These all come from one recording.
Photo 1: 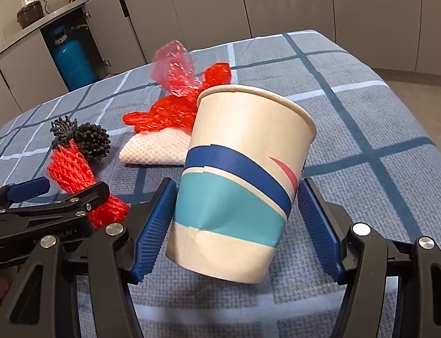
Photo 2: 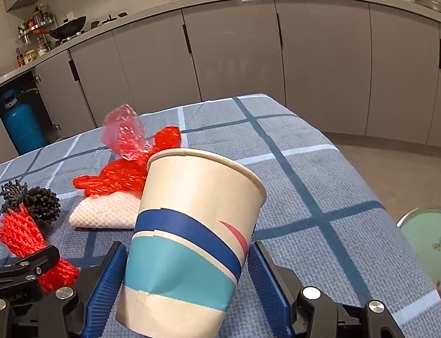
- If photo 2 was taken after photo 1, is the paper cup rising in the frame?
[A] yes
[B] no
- B
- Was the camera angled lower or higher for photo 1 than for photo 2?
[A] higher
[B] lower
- B
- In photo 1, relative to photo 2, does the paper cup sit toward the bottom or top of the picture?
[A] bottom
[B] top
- B
